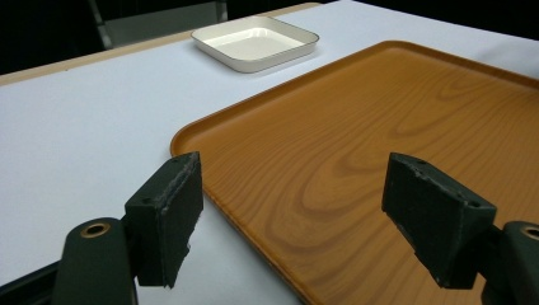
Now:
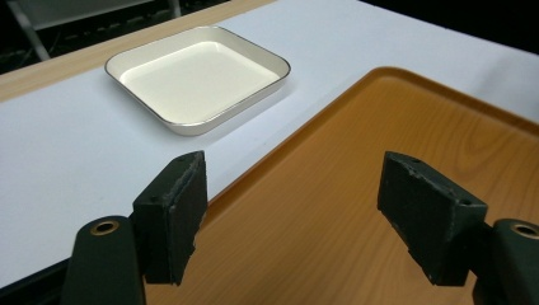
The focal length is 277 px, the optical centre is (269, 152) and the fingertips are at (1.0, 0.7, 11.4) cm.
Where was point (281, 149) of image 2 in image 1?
[308, 76]
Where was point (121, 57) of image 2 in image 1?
[201, 31]
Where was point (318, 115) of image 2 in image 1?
[336, 61]
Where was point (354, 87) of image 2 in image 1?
[365, 49]
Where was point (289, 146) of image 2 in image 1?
[313, 76]
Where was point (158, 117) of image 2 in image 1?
[228, 58]
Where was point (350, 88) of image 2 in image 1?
[362, 49]
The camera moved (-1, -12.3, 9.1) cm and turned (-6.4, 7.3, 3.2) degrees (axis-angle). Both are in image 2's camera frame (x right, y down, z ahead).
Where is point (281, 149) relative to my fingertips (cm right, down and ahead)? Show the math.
In image 1: (308, 76)
Lens distortion: small
With the camera's turn undone = (308, 76) rotated by (6.4, -7.3, -3.2) degrees = (268, 41)
Disparity in y = 41 - 149 = -108 px
Pixels from centre = 41 - 152 = -111 px
Depth = (focal length · move down - pixels from centre · move ahead) / disparity = (277 · (-12.3) - (-111) · 9.1) / (-108) = (-3407.1 - (-1010.1)) / (-108) = -2397 / (-108) = 22.2 cm
Right of the camera = (x - centre x) · depth / focal length = (281 - 269) · 22.2 / 277 = 1.0 cm
Down from the camera = (y - centre y) · depth / focal length = (149 - 152) · 22.2 / 277 = -0.2 cm
Offset = (right, down, depth) - fingertips = (1.0, -0.2, 22.2) - (1.0, 0.7, 11.4) = (0.0, -0.9, 10.8) cm
Would the fingertips close on that exact spot? no
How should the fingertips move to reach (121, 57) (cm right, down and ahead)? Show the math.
In image 1: (201, 31)
Lens distortion: small
With the camera's turn undone = (201, 31) rotated by (6.4, -7.3, -3.2) degrees = (148, -9)
Disparity in y = -9 - 57 = -66 px
Pixels from centre = -9 - 152 = -161 px
Depth = (focal length · move down - pixels from centre · move ahead) / disparity = (277 · (-12.3) - (-161) · 9.1) / (-66) = (-3407.1 - (-1465.1)) / (-66) = -1942 / (-66) = 29.4 cm
Right of the camera ≈ -15.9 cm
Down from the camera ≈ -10.2 cm
Offset = (right, down, depth) - fingertips = (-15.9, -10.2, 29.4) - (1.0, 0.7, 11.4) = (-16.9, -10.9, 18.0) cm
Would the fingertips close on that exact spot? no
